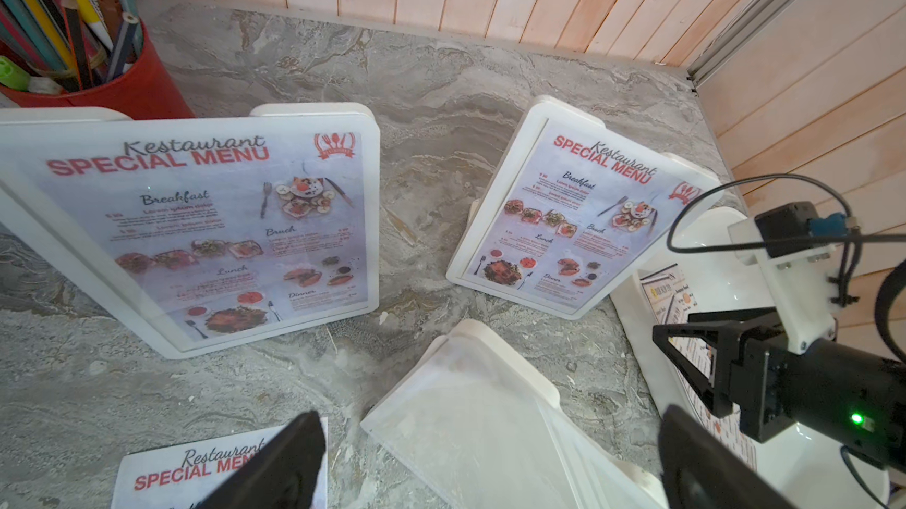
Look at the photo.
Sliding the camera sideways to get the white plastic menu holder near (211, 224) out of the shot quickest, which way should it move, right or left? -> right
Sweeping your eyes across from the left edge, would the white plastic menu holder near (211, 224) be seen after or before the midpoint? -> before
